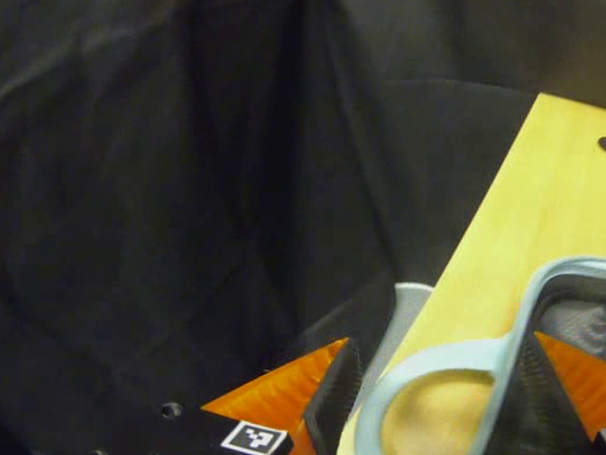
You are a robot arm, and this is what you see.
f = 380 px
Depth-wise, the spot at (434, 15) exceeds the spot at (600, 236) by 20.6 centimeters.
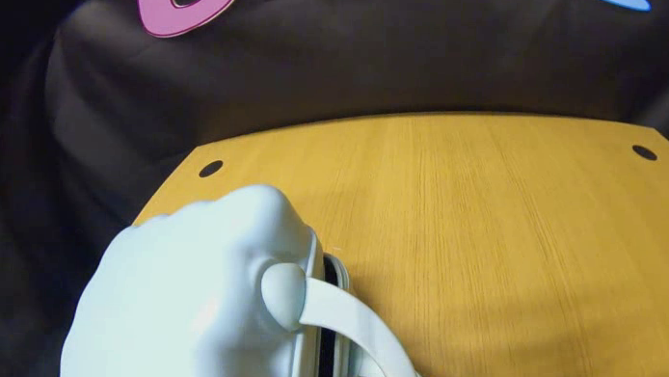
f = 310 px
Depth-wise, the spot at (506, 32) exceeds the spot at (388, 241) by 9.6 centimeters.
